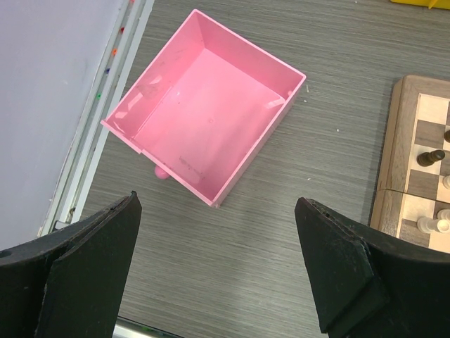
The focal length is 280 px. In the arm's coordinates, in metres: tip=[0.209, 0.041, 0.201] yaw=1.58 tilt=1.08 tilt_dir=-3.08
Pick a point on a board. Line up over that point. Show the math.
Board: at (411, 191)
Spot straight below the gripper: (235, 217)
Gap right in the picture ≈ 0.194 m
Gap up in the picture ≈ 0.025 m
Picture right, in the arm's axes = (cos(yaw), sin(yaw)) = (cos(1.58), sin(1.58)) = (-0.009, 1.000)
Picture up, in the arm's axes = (-sin(yaw), cos(yaw)) = (-1.000, -0.009)
Move = gap right · picture right + gap up · picture up = 0.194 · (-0.009, 1.000) + 0.025 · (-1.000, -0.009) = (-0.027, 0.194) m
Goal = tip + move = (0.209, 0.041) + (-0.027, 0.194) = (0.182, 0.235) m
Length of the move = √((-0.027)² + 0.194²) = 0.196 m
Lined up before moving (within 0.02 m)? 0.196 ≥ 0.02, so no
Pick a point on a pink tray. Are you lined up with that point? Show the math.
Pink tray: at (213, 95)
Spot straight below the gripper: (235, 217)
Gap right in the picture ≈ -0.028 m
Gap up in the picture ≈ 0.157 m
Picture right, in the arm's axes = (cos(yaw), sin(yaw)) = (cos(1.58), sin(1.58)) = (-0.009, 1.000)
Picture up, in the arm's axes = (-sin(yaw), cos(yaw)) = (-1.000, -0.009)
Move = gap right · picture right + gap up · picture up = -0.028 · (-0.009, 1.000) + 0.157 · (-1.000, -0.009) = (-0.157, -0.029) m
Goal = tip + move = (0.209, 0.041) + (-0.157, -0.029) = (0.052, 0.012) m
Length of the move = √((-0.157)² + (-0.029)²) = 0.160 m
Lined up (within 0.02 m)? 0.160 ≥ 0.02, so no
